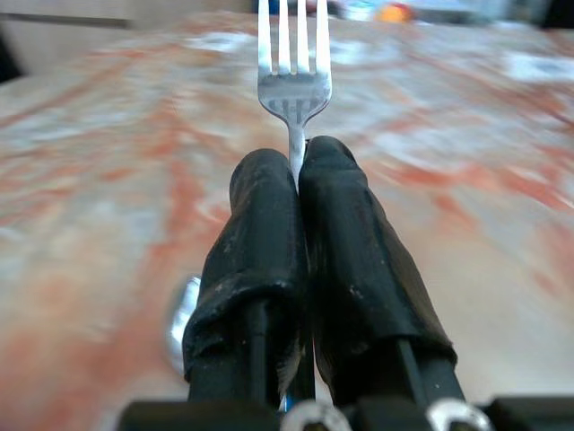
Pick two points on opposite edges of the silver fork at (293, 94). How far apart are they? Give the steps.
Real span: about 2.2 cm
Edges: (258, 94), (331, 94)
Apparent span = 331 - 258 = 73 px
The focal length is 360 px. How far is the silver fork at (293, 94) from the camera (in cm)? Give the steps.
Depth = focal length * real span / apparent span = 360 * 2.2 / 73 = 10.8 cm
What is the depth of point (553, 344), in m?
0.179
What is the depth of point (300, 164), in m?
0.106
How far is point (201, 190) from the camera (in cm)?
30.2
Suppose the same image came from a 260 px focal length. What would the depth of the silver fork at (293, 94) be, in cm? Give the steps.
Depth = focal length * real span / apparent span = 260 * 2.2 / 73 = 7.8 cm
